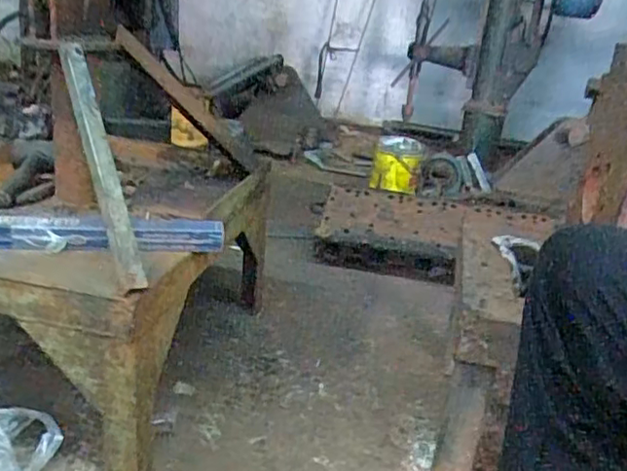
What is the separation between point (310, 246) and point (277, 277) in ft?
0.495

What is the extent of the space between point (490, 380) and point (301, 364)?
464mm

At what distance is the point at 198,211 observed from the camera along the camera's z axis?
3.656 ft

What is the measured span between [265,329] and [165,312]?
490mm

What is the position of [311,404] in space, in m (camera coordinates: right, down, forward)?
(-0.004, 0.303, 1.126)

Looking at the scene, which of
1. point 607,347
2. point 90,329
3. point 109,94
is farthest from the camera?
point 109,94

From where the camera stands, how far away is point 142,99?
216.9 centimetres

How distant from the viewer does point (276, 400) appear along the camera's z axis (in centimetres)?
112.6

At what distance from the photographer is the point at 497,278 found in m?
0.976

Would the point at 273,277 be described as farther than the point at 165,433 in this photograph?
Yes

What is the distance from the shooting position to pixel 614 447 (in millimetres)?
480

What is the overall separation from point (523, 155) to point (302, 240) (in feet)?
3.899

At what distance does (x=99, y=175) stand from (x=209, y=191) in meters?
0.337

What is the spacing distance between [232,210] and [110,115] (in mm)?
1386

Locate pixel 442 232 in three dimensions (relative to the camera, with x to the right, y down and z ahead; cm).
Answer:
(34.2, -0.9, 166.3)

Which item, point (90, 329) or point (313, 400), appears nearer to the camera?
point (90, 329)

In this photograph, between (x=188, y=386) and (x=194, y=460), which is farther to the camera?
(x=188, y=386)

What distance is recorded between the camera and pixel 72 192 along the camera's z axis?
3.328 feet

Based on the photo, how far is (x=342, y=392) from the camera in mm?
1166

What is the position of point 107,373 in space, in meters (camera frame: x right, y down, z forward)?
(-0.268, 0.179, 0.815)

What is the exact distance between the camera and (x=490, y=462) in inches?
42.27

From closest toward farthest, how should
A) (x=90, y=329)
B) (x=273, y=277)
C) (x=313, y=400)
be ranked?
(x=90, y=329), (x=313, y=400), (x=273, y=277)

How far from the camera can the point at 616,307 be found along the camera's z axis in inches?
18.55
